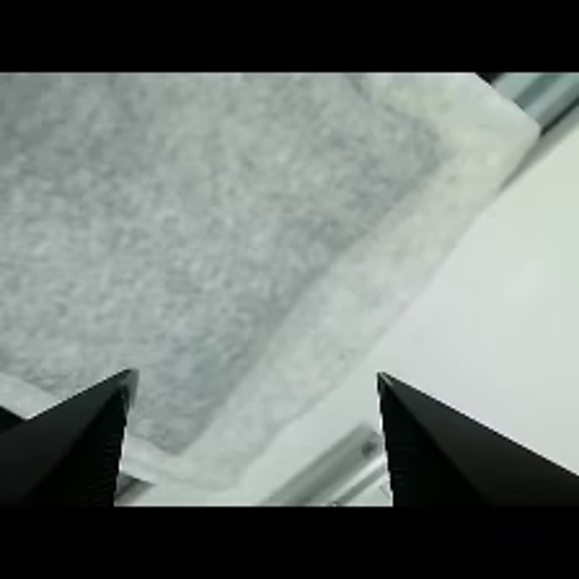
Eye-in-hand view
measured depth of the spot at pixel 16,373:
34.2 cm.
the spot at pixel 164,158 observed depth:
30.8 cm.
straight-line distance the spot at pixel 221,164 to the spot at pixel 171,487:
21.0 cm.
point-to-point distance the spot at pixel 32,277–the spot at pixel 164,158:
9.6 cm.
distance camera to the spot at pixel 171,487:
38.9 cm.
